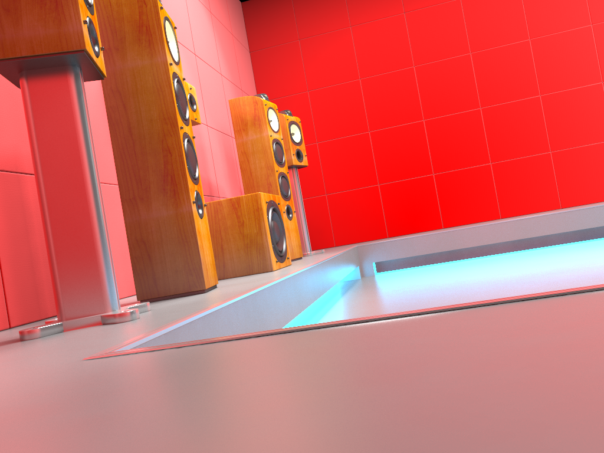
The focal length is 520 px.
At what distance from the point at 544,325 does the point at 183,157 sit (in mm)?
1402

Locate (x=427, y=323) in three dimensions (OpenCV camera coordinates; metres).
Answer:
(0.14, 0.11, 0.58)

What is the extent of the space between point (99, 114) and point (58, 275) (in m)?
1.25

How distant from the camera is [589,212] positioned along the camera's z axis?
147 inches

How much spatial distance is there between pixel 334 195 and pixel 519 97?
1843 mm

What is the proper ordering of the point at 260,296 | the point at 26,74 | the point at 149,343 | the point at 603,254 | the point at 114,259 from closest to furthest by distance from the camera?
the point at 149,343 → the point at 26,74 → the point at 260,296 → the point at 114,259 → the point at 603,254

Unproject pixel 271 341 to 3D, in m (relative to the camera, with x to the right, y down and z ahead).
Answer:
(-0.04, 0.14, 0.64)

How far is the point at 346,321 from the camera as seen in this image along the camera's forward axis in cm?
67

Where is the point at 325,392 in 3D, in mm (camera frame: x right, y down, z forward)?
(18, 124, 391)

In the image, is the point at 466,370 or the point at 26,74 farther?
the point at 26,74

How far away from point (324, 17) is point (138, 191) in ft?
12.4

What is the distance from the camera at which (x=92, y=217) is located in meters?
1.28

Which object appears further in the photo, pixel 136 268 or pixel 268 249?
pixel 268 249

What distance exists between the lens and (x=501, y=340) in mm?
456

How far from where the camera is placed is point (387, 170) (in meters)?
4.82

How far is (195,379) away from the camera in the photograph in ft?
1.66

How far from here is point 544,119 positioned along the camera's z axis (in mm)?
4536

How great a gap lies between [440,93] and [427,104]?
0.48ft

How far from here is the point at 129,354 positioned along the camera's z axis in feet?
2.38

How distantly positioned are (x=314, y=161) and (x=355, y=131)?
48cm

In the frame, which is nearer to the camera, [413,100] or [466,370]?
[466,370]

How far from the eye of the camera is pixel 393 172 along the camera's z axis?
15.8 ft

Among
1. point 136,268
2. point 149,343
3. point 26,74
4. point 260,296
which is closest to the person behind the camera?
point 149,343
